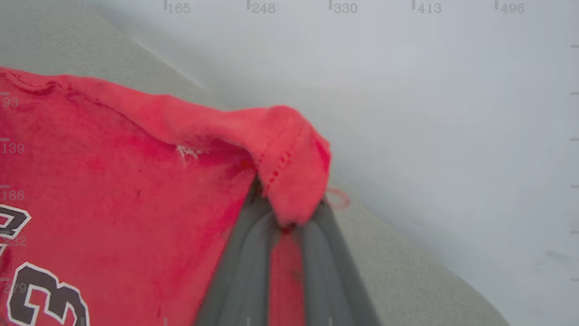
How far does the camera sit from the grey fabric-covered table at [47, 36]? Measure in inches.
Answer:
16.7 in.
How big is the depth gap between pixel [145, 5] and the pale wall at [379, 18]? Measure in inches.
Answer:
8.3 in.
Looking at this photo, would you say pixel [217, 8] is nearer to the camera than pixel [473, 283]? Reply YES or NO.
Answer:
YES.
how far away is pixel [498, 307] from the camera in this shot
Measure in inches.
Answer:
24.7 in.
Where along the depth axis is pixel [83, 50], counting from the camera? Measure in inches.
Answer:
17.0 in.
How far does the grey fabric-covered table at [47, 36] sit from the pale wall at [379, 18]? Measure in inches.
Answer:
19.6 in.
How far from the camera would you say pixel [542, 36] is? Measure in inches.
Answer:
12.6 in.
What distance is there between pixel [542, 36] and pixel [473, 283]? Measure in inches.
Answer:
19.5 in.
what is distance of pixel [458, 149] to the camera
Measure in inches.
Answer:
18.1 in.
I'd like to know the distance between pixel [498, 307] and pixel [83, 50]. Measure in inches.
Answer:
35.6 in.
